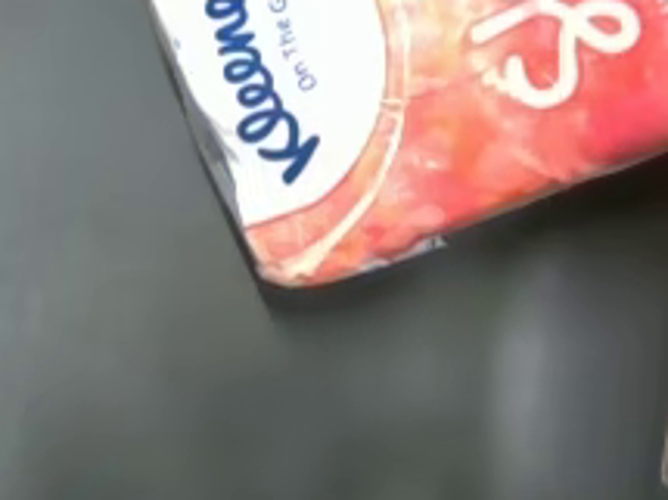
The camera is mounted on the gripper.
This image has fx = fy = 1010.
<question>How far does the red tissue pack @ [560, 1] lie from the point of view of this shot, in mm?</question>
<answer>The red tissue pack @ [560, 1] appears at a camera distance of 111 mm.</answer>
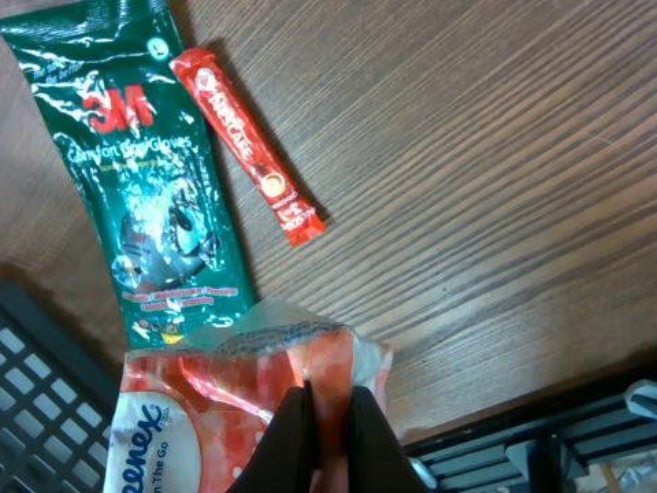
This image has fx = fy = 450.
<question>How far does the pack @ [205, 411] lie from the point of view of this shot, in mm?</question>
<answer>The pack @ [205, 411] appears at a camera distance of 118 mm.</answer>
